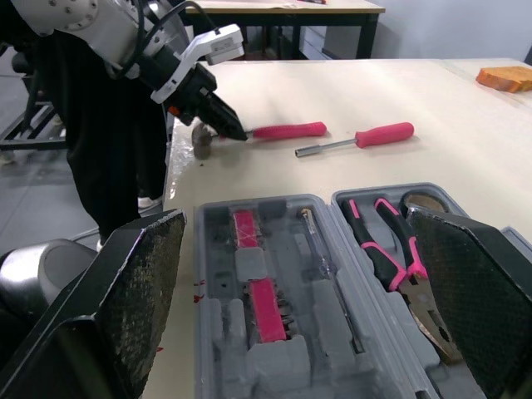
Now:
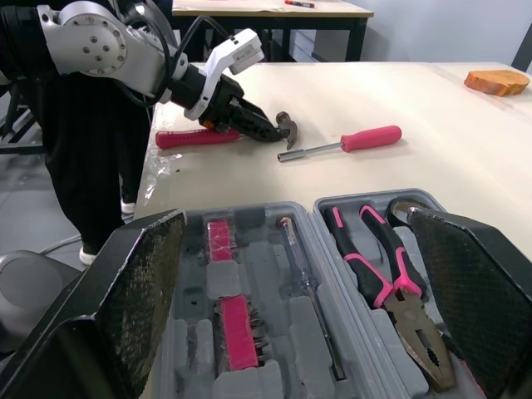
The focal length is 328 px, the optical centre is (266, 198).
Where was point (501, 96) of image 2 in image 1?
[513, 93]
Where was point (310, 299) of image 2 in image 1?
[330, 283]
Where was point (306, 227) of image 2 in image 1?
[325, 217]
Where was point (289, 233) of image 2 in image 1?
[309, 223]
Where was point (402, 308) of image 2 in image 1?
[415, 291]
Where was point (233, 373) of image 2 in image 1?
[264, 345]
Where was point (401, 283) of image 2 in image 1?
[415, 269]
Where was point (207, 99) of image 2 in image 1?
moved
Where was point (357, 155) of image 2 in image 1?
[370, 151]
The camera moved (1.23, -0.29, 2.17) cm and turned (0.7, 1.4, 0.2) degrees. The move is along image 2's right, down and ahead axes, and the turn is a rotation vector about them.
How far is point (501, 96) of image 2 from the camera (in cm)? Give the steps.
Same point in image 1: (513, 93)
Lens distortion: small
Corrected for the turn = (513, 93) rotated by (-0.7, -1.4, -0.2) degrees = (499, 98)
Shift in x = 499 − 501 = -2 px, too small to triangulate
Estimated depth ≈ 57.5 cm
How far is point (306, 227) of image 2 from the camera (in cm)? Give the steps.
Same point in image 1: (325, 217)
Lens distortion: small
Corrected for the turn = (325, 217) rotated by (-0.7, -1.4, -0.2) degrees = (317, 221)
Shift in x = 317 − 306 = 11 px
Pixels from centre = 317 − 266 = 51 px
Depth = (focal length × move right − pixels from centre × move ahead) / shift = (328 × 1.23 − 51 × 2.17) / 11 = (403.44 − 110.67) / 11 = 292.77 / 11 = 26.6 cm
